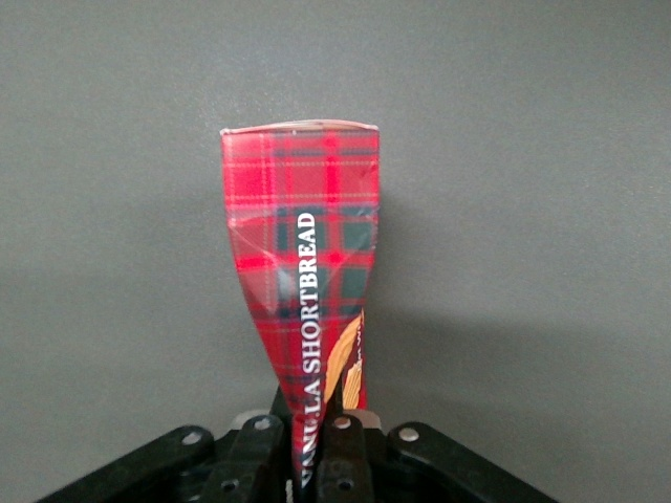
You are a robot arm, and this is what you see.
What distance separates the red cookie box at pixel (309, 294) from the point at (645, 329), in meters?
0.198

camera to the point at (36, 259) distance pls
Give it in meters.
0.216

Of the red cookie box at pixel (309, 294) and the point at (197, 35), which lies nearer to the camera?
red cookie box at pixel (309, 294)

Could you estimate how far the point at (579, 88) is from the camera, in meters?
0.205

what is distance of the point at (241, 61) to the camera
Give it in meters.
0.210

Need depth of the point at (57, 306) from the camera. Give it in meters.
0.217

